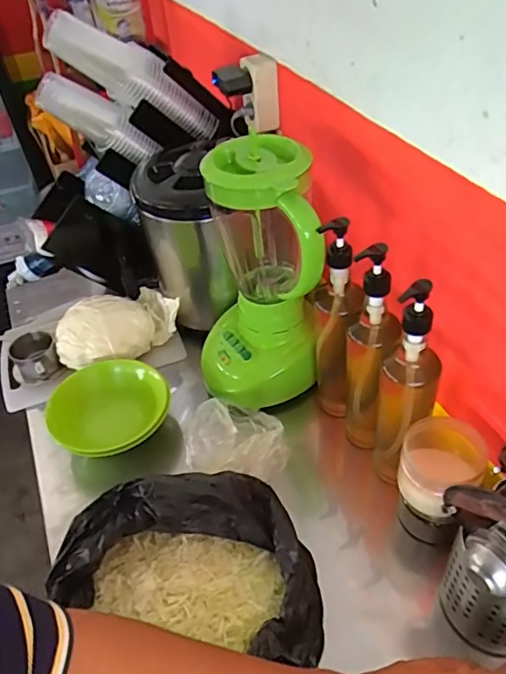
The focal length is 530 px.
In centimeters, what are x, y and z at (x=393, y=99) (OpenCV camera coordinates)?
(15.6, -26.3, 58.7)

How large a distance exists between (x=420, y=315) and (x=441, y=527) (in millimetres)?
277

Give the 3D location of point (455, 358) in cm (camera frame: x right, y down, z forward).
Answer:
(23.9, 2.5, 62.3)

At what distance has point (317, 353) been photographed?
763 millimetres

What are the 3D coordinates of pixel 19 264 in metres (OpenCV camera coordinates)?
(-0.557, -0.173, 1.298)

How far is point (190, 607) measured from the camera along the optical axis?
58.3 cm

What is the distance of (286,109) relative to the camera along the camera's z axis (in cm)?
82.6

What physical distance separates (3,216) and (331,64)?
153.4 cm

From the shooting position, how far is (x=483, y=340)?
56.3 cm

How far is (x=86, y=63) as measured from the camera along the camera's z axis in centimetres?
87.5

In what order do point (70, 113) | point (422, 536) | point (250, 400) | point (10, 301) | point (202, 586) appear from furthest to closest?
point (10, 301) → point (70, 113) → point (250, 400) → point (422, 536) → point (202, 586)

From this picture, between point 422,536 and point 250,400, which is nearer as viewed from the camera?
point 422,536

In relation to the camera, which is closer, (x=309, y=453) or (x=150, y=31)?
(x=309, y=453)

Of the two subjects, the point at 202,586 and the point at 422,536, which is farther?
the point at 422,536

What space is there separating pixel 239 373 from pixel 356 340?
0.23 meters

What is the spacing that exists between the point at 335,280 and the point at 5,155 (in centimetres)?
153.7

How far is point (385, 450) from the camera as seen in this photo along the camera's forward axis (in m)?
0.70

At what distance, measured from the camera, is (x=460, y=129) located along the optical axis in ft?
1.60

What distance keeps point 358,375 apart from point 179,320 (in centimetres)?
36.9

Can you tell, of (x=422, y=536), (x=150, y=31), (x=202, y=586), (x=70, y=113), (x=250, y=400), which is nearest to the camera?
(x=202, y=586)

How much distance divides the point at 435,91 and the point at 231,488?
0.47 metres

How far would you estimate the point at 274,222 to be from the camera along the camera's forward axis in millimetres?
818

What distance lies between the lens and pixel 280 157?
66.9 centimetres
